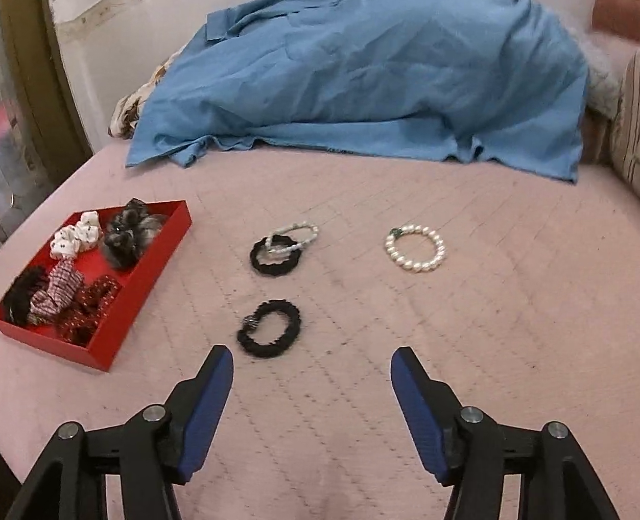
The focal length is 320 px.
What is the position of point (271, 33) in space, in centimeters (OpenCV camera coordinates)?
(-10.5, -52.1, 57.9)

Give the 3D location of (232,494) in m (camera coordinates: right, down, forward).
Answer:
(-0.056, 0.152, 0.156)

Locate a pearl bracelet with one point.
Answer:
[415,249]

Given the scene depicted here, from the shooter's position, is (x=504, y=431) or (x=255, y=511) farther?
(x=255, y=511)

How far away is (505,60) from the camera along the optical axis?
0.41 m

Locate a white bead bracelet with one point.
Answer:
(280,252)

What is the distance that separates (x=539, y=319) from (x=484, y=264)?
8.5 cm

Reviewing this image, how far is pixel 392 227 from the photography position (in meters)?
0.36

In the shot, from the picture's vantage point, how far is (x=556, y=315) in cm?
23.9

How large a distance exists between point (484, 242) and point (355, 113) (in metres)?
0.35

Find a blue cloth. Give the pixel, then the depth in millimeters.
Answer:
(368, 70), 479 millimeters

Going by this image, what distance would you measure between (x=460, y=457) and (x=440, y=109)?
0.56m

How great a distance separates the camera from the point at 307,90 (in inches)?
20.45

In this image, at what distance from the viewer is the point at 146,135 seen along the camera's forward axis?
0.60 metres

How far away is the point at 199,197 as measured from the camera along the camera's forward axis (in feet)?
1.48

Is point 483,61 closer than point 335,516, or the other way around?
point 335,516

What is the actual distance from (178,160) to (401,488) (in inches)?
24.43

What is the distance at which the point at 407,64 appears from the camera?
45.9 centimetres

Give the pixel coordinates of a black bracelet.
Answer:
(269, 328)

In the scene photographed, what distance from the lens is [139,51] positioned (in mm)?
799

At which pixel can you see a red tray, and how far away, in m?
(164,252), 0.332 m

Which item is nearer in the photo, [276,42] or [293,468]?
[293,468]
